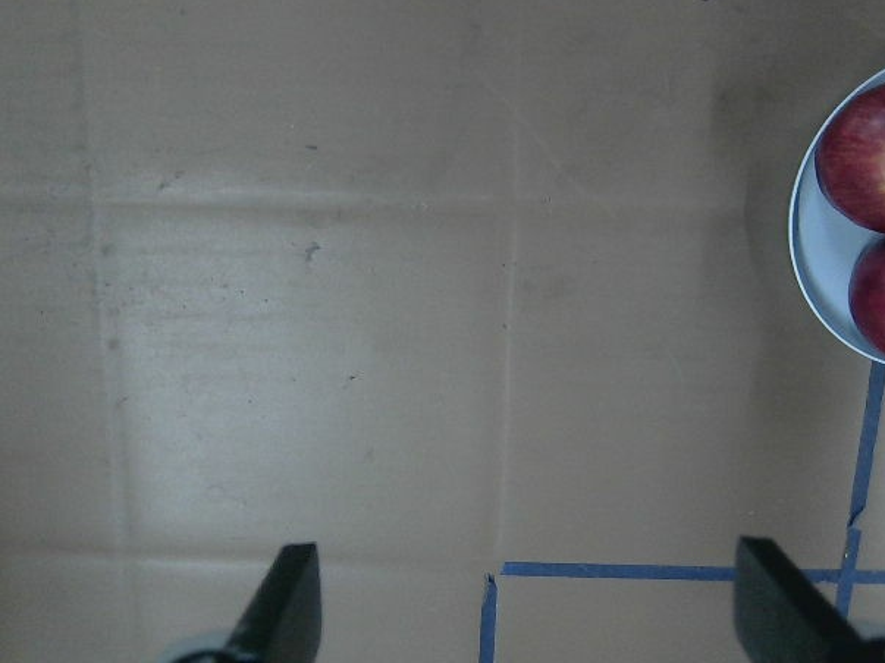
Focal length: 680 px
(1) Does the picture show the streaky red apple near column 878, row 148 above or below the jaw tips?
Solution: Above
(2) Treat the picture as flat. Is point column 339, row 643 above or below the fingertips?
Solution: Below
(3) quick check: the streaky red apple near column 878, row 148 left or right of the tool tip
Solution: Right
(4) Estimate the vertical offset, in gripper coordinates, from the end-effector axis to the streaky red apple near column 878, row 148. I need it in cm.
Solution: Up 11.9 centimeters
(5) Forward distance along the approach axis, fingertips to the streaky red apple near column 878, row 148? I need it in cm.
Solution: Around 18.2 centimeters
